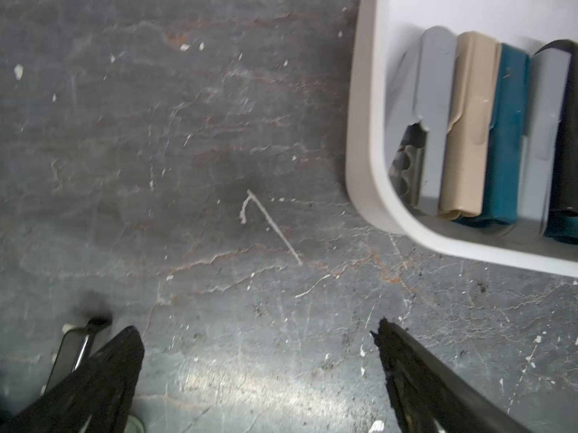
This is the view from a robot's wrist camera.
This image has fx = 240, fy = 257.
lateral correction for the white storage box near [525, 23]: right
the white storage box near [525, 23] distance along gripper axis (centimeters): 21.7
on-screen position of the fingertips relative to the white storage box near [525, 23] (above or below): below
